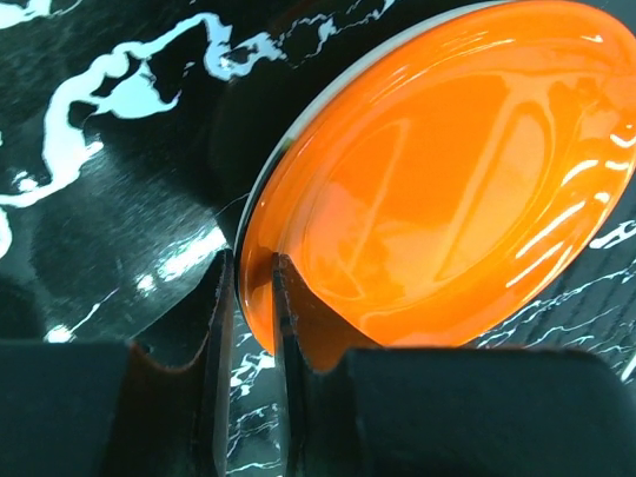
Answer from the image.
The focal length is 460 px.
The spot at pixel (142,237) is 0 millimetres above the table.
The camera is 134 millimetres above the table.
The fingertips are 23 millimetres off the table.
